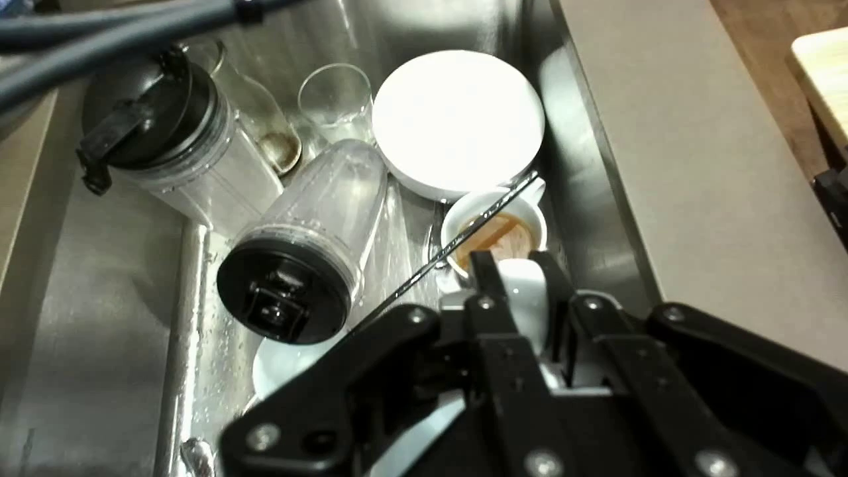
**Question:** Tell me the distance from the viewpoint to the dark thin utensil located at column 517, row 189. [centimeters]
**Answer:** About 41.6cm.

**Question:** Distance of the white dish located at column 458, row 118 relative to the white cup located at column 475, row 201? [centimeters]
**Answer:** Best guess: 9.2cm.

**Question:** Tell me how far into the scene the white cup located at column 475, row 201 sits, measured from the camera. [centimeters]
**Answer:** The camera is 43.2cm from the white cup located at column 475, row 201.

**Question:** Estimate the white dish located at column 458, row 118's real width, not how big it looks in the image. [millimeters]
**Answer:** About 158mm.

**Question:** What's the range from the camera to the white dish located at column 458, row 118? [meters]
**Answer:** The camera is 0.469m from the white dish located at column 458, row 118.

